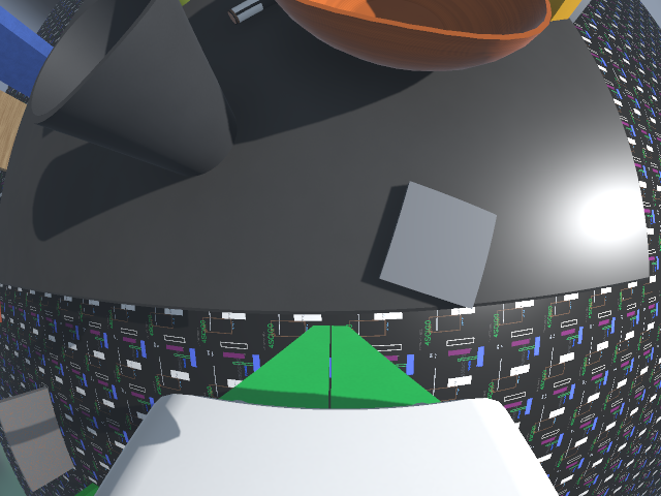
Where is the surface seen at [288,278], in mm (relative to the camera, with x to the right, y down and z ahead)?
(-21, 16, 140)

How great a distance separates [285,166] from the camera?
0.14m

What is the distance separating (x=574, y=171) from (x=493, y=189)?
77 mm

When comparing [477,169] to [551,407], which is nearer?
[477,169]

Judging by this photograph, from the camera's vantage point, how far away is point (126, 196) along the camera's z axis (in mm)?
153

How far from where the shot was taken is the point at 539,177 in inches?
5.27

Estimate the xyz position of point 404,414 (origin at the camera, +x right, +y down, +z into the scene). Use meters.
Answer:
(0.012, 0.026, 0.037)

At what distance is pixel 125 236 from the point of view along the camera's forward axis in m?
0.15

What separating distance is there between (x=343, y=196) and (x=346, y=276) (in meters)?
0.04

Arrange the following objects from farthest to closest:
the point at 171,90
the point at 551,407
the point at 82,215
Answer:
the point at 551,407, the point at 82,215, the point at 171,90

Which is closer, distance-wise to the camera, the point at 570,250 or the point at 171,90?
the point at 171,90

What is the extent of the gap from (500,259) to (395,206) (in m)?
0.07

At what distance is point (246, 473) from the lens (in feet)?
0.09

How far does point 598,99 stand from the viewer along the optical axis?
134 millimetres

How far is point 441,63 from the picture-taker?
10.0 centimetres

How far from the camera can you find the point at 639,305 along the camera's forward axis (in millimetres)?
729

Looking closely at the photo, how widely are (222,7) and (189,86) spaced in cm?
16.9
